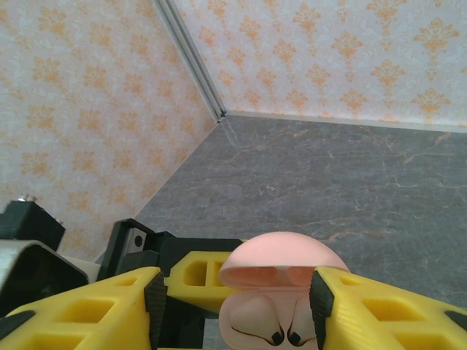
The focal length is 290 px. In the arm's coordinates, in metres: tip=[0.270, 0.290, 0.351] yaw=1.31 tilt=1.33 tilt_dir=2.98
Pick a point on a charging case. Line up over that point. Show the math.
Charging case: at (266, 310)
Going straight down, the gripper lands at: (256, 303)
Offset right in the image: about 0.004 m
Offset up in the image: about -0.002 m
Image right, in the arm's axes = (cos(yaw), sin(yaw)) = (cos(1.31), sin(1.31)) = (0.258, 0.966)
Image up, in the arm's axes = (-sin(yaw), cos(yaw)) = (-0.966, 0.258)
Move = offset right * image right + offset up * image up = 0.004 * (0.258, 0.966) + (-0.002) * (-0.966, 0.258) = (0.003, 0.003) m
Target = tip + move = (0.270, 0.290) + (0.003, 0.003) = (0.273, 0.293) m
Length of the move = sqrt(0.003^2 + 0.003^2) = 0.004 m
Lined up before the move (within 0.02 m)? 0.004 < 0.02, so yes
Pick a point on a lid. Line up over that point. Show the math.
Lid: at (281, 255)
Going straight down, the gripper lands at: (256, 303)
Offset right in the image: about 0.014 m
Offset up in the image: about 0.009 m
Image right, in the arm's axes = (cos(yaw), sin(yaw)) = (cos(1.31), sin(1.31)) = (0.258, 0.966)
Image up, in the arm's axes = (-sin(yaw), cos(yaw)) = (-0.966, 0.258)
Move = offset right * image right + offset up * image up = 0.014 * (0.258, 0.966) + 0.009 * (-0.966, 0.258) = (-0.005, 0.016) m
Target = tip + move = (0.270, 0.290) + (-0.005, 0.016) = (0.265, 0.306) m
Length of the move = sqrt((-0.005)^2 + 0.016^2) = 0.017 m
Lined up before the move (within 0.02 m)? 0.017 < 0.02, so yes
